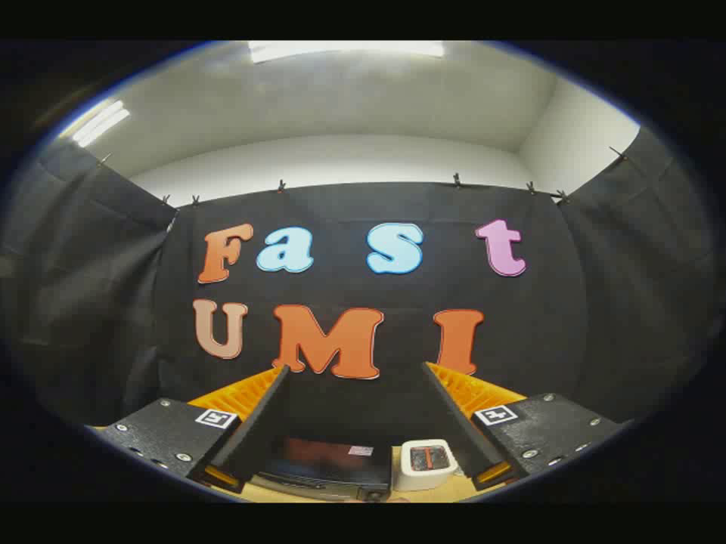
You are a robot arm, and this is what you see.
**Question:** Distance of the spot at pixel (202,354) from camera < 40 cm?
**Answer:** Nope.

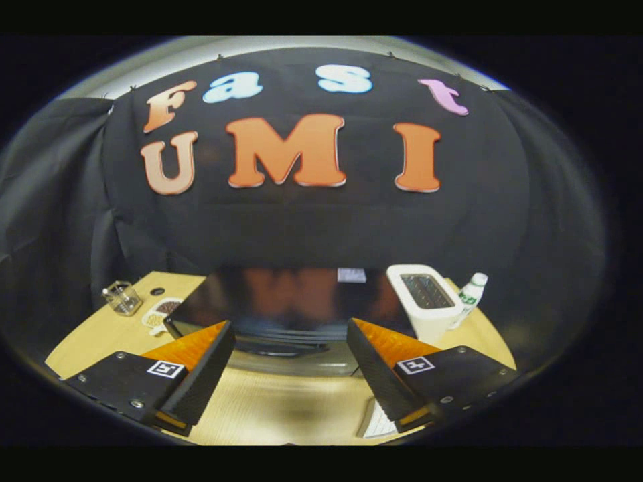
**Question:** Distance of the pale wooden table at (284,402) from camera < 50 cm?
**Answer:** Yep.

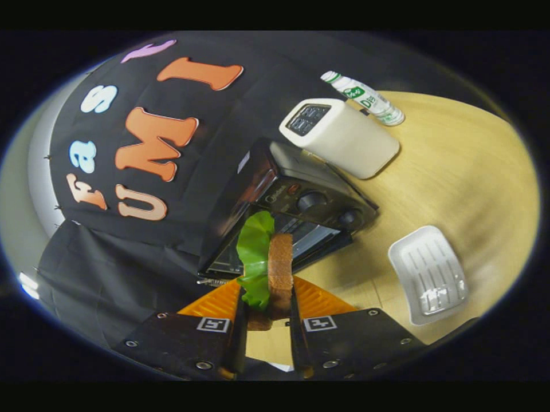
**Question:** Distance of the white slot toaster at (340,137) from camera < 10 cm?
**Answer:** Nope.

